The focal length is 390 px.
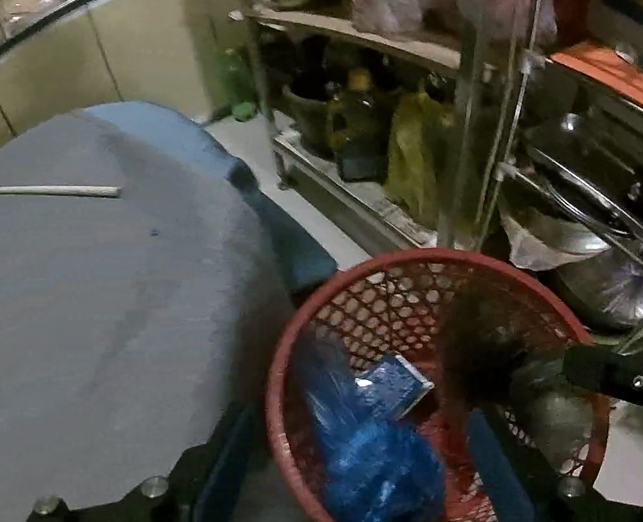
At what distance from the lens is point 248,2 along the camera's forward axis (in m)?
0.810

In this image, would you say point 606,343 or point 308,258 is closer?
point 308,258

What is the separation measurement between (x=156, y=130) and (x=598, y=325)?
0.791 meters

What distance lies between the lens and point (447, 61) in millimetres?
478

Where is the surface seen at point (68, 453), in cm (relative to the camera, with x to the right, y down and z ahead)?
(-16.0, 11.0, 18.4)

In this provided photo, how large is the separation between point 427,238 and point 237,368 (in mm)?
625

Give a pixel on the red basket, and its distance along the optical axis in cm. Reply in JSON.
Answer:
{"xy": [361, 279], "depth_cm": 31.1}

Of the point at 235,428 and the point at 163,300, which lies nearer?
the point at 235,428

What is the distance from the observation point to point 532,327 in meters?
0.291

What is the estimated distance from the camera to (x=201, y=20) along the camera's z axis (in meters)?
1.275

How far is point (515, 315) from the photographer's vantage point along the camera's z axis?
0.303 m

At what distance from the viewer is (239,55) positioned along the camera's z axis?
4.604 feet

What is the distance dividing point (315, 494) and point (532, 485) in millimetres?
176

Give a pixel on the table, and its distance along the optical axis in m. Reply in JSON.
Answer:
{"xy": [105, 285], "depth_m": 0.264}

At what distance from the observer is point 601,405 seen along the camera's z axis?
0.210m

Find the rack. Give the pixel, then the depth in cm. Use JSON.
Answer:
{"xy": [489, 125], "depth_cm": 51.0}

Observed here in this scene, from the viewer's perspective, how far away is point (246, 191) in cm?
32.8

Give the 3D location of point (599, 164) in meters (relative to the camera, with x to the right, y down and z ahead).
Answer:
(0.450, -0.177, 0.519)

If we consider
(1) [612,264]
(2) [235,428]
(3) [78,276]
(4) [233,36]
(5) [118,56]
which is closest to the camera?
(2) [235,428]

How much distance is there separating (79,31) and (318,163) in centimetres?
104.0
